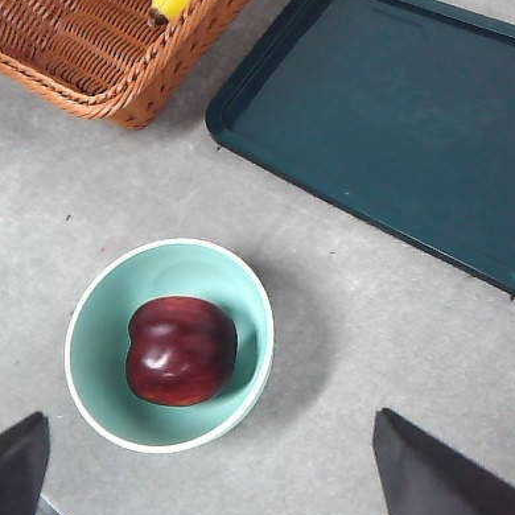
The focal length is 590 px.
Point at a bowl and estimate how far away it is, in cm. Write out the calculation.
Location: (176, 266)
Endpoints: (169, 239), (169, 452)
Size in pixels = 452 - 239 = 213 px
Actual size: about 12.0 cm
Depth = focal length * actual size / size in pixels = 590 * 12.0 / 213 = 33.2 cm
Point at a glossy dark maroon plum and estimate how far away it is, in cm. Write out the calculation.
Location: (181, 355)
Endpoints: (177, 404), (185, 297)
Size in pixels = sqrt((185 - 177)^2 + (404 - 297)^2) = 107 px
Actual size: about 5.9 cm
Depth = focal length * actual size / size in pixels = 590 * 5.9 / 107 = 32.5 cm
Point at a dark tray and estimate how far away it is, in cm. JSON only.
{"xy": [462, 130], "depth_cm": 37.4}
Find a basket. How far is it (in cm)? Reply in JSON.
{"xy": [70, 34], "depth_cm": 50.0}
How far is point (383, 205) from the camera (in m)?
0.370
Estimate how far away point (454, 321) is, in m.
0.335
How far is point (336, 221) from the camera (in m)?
0.379
